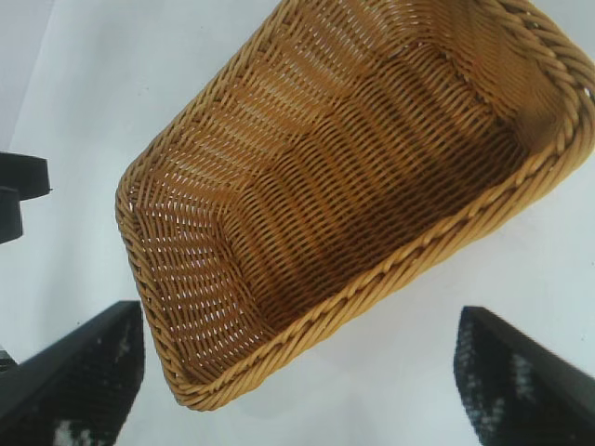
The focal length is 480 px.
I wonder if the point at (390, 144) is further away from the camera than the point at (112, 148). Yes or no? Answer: No
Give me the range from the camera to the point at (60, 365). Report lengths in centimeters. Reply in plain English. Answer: The depth is 8.5 centimeters.
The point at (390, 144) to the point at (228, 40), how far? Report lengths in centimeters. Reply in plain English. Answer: Close to 19.9 centimeters.
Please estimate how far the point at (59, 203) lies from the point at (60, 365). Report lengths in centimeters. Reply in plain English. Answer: I'd say 49.3 centimeters.
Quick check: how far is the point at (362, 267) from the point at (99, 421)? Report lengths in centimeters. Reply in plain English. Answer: ~23.0 centimeters
